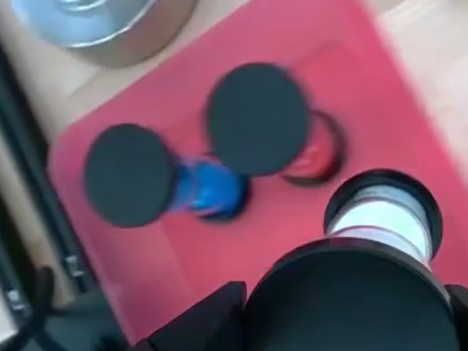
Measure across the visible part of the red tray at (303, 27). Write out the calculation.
Real span ≈ 18.5 cm
Edge pixels: (117, 316), (436, 132)
Span in the image = √((436 − 117)² + (316 − 132)²) = 368 px
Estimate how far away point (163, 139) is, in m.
0.200
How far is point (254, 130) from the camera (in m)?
0.186
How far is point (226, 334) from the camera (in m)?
0.083
